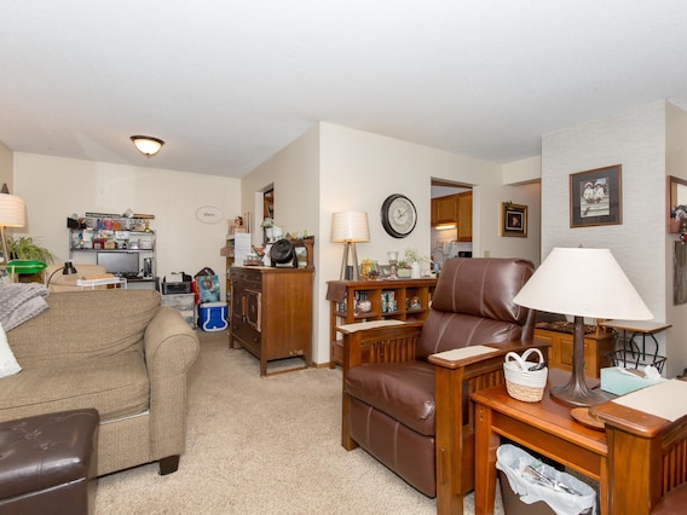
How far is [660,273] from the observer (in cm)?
295

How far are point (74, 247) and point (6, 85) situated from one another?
265 cm

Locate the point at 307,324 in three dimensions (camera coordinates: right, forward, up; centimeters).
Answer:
(-35, 361, -67)

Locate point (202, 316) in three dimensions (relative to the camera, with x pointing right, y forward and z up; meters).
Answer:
(-2.06, 5.39, -0.86)

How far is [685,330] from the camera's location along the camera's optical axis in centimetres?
317

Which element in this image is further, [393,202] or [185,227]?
[185,227]

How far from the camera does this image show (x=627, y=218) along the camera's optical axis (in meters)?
3.17

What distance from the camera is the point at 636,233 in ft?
10.2

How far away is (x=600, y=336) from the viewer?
110 inches

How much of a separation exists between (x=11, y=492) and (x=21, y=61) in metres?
2.75

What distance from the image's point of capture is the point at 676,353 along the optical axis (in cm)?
306

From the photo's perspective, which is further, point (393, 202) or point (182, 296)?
point (182, 296)

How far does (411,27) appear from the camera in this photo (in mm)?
2089

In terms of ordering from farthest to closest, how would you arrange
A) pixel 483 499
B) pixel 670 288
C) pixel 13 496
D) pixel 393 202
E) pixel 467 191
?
pixel 467 191
pixel 393 202
pixel 670 288
pixel 483 499
pixel 13 496

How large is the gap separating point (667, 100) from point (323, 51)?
291 centimetres

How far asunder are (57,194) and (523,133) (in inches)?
234

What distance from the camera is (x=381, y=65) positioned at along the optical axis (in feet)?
8.27

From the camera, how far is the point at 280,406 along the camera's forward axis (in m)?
2.63

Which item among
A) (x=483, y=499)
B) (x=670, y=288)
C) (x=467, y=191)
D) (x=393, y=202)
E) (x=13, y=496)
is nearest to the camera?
(x=13, y=496)

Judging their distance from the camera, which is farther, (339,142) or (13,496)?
(339,142)

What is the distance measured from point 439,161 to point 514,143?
876mm

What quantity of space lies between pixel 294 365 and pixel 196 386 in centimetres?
96

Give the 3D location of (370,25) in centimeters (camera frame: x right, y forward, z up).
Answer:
(16, 209, 134)
